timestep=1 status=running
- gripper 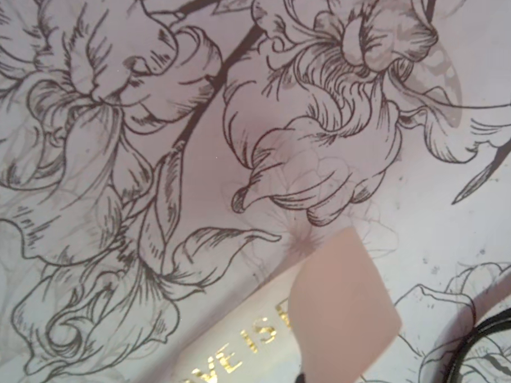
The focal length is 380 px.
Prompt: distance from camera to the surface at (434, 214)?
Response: 13.5 cm.

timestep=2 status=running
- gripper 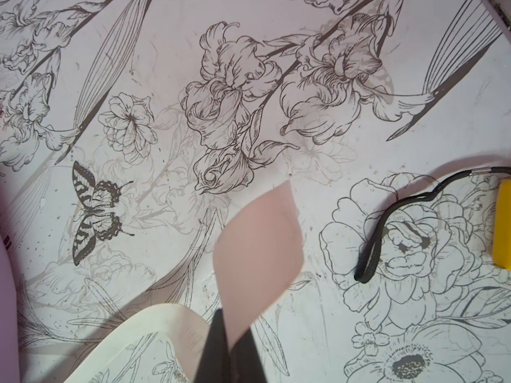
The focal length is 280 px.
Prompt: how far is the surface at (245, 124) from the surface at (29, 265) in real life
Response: 24.8 cm.

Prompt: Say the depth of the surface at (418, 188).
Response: 22.6 cm.

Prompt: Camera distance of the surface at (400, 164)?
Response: 22.7 cm.

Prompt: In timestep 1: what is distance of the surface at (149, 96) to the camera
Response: 13.4 cm.

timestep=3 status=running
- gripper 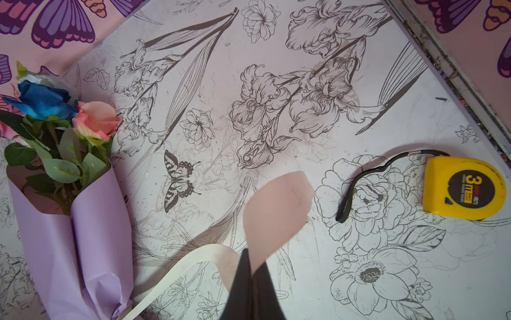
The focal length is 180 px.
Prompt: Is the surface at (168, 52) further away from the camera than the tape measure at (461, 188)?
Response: Yes.

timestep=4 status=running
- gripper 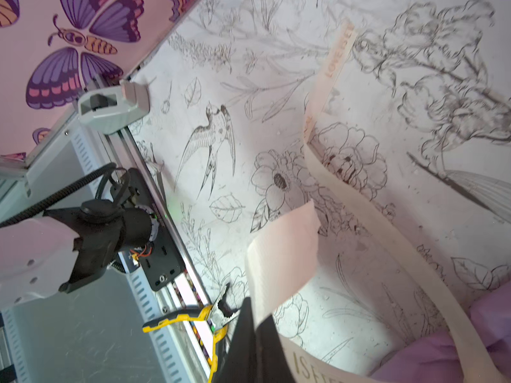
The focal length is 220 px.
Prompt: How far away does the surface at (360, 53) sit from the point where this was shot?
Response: 28.0 cm.

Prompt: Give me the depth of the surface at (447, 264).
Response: 24.3 cm.

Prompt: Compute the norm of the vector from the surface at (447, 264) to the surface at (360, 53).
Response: 25.9 cm.

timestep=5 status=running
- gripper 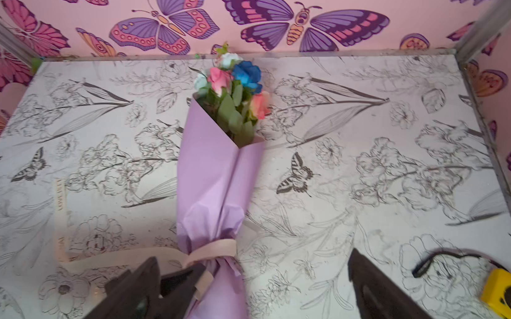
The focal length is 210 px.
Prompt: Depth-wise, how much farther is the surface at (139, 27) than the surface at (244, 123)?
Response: 10.1 cm.

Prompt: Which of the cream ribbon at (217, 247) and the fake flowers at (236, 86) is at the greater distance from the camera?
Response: The fake flowers.

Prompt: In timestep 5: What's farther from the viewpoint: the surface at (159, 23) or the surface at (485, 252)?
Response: The surface at (159, 23).

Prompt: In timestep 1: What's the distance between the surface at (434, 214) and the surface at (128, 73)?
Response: 11.8 cm.

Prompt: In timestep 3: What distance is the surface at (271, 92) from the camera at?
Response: 25.8 cm.

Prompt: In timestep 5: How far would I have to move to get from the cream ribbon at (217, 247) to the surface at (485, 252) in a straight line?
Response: 43.5 cm.

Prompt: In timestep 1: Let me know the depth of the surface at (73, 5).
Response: 13.2 cm.

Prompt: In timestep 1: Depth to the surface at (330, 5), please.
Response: 12.9 cm.

